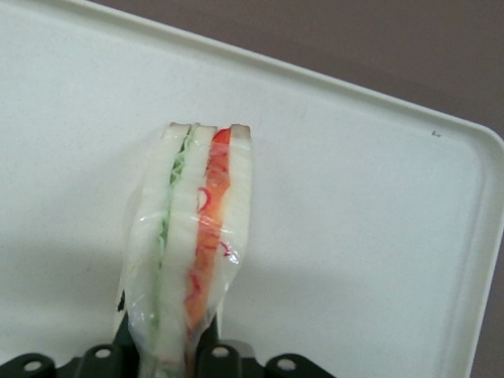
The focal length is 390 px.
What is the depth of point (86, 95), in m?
0.213
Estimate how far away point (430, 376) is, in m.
0.256
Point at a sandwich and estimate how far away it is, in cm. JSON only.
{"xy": [185, 242], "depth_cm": 12.7}
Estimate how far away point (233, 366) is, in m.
0.111
